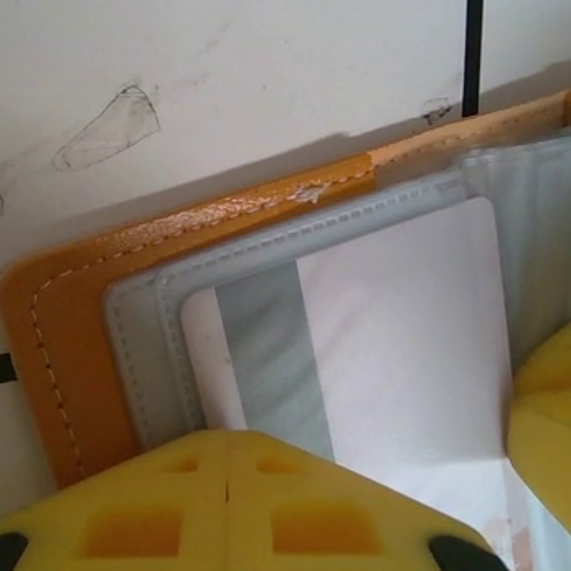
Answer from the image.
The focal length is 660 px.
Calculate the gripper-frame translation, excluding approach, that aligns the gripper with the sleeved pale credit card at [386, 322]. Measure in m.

0.025m to the right and 0.013m up to line up with the sleeved pale credit card at [386, 322].

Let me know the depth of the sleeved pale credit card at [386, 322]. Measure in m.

It's 0.102m away.

